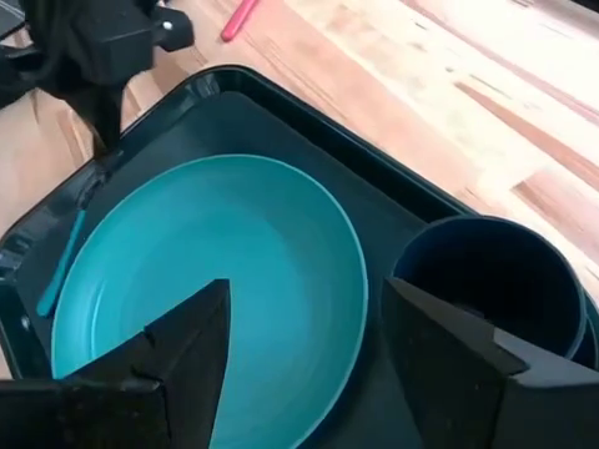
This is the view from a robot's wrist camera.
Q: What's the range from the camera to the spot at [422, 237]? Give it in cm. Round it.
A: 21 cm
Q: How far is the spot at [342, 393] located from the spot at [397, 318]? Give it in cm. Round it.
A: 20 cm
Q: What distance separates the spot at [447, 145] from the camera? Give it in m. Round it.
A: 0.35 m
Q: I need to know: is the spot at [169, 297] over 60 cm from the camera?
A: Nope
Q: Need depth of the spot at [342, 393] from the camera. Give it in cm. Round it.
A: 28 cm
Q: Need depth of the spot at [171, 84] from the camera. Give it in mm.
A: 477 mm
